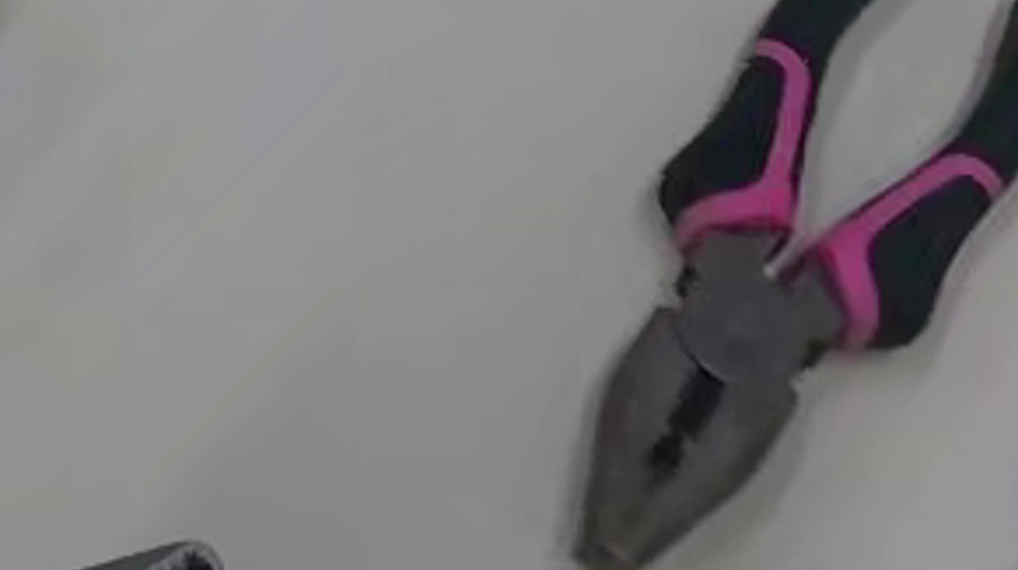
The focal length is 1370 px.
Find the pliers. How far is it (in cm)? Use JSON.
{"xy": [701, 393], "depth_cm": 20.1}
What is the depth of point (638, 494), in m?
0.19
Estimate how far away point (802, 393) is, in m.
0.22
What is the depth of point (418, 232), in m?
0.22
